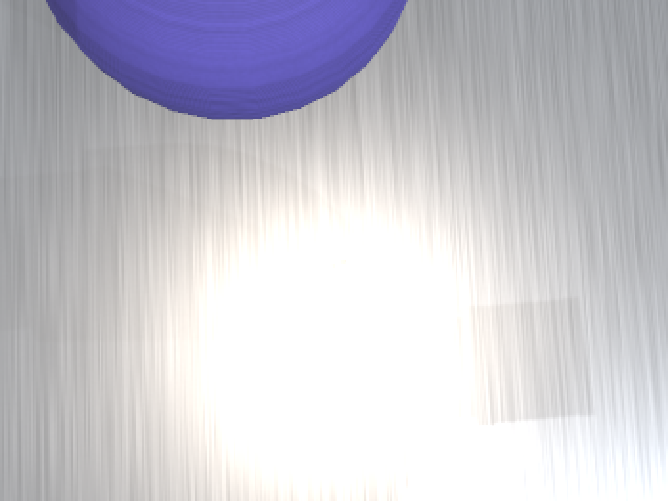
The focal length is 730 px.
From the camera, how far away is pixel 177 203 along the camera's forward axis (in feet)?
0.506

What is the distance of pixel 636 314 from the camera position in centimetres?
16.2

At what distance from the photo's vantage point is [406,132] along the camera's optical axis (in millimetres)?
158

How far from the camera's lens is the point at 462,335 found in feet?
0.521

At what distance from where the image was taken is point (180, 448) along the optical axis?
0.154m

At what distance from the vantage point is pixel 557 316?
160 millimetres

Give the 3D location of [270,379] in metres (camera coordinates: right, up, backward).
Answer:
(-0.013, -0.027, -0.156)

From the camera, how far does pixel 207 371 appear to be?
6.09 inches

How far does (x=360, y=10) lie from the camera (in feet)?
0.350

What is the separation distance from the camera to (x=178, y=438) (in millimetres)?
154
